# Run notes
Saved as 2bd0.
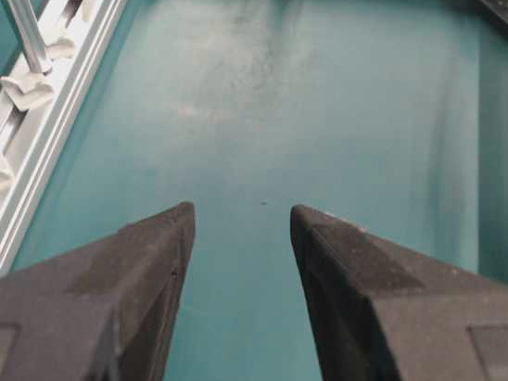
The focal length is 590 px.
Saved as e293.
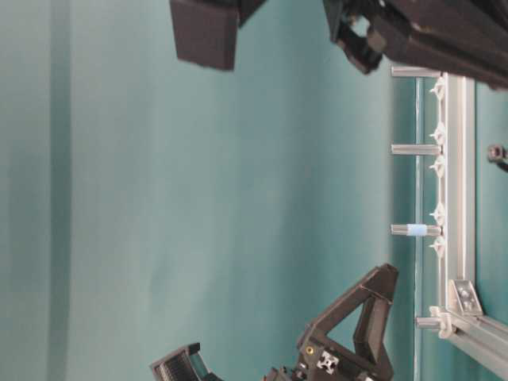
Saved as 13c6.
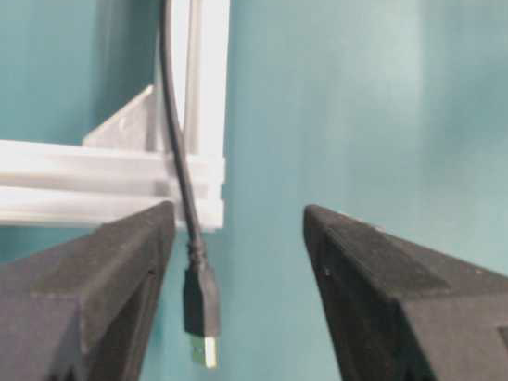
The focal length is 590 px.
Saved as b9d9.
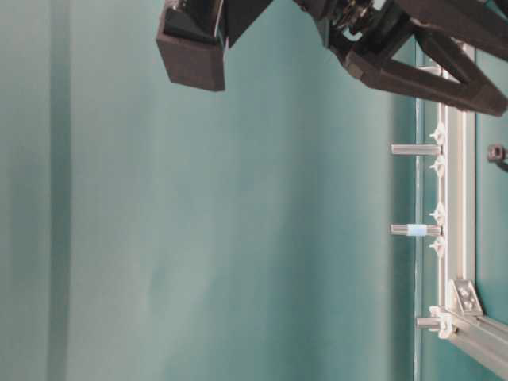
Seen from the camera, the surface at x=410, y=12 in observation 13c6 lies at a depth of 319 mm.
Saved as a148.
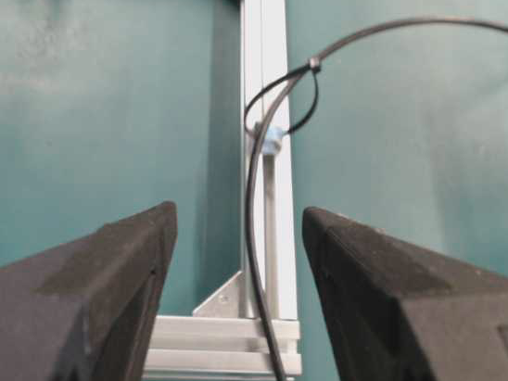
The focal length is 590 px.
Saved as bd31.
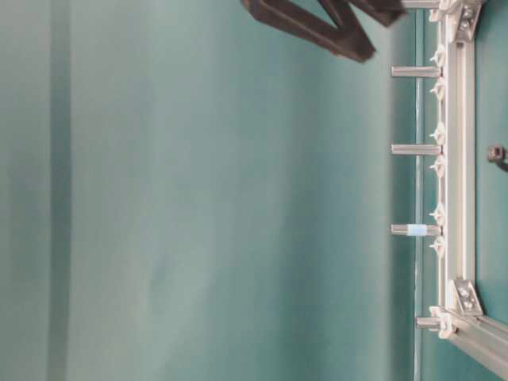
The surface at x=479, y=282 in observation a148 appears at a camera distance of 85 mm.
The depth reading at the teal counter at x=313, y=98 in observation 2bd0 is 331 mm.
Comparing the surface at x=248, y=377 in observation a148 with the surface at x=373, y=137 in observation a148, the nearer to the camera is the surface at x=248, y=377 in observation a148.
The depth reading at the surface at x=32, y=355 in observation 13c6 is 66 mm.
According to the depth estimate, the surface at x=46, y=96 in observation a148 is 404 mm from the camera.
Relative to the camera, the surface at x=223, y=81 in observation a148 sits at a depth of 437 mm.
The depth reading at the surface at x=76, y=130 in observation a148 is 397 mm.
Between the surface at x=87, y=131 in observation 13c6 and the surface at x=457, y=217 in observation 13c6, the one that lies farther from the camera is the surface at x=457, y=217 in observation 13c6.
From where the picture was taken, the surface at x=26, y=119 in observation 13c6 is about 262 mm away.
